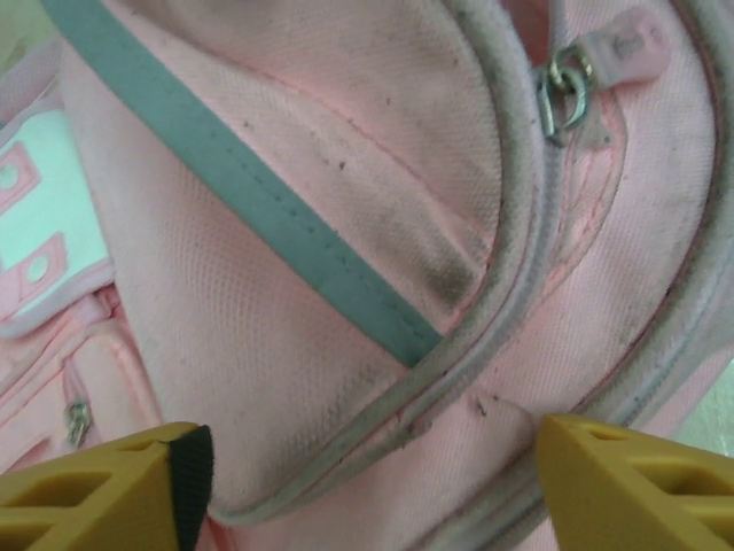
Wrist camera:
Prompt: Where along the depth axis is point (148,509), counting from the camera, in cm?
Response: 7.0

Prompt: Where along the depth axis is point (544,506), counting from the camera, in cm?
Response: 9.6

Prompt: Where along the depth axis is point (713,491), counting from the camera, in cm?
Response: 6.5

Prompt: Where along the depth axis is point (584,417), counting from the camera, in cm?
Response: 8.9

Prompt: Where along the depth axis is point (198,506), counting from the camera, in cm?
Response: 8.9

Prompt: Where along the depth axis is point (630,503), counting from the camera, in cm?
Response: 6.1

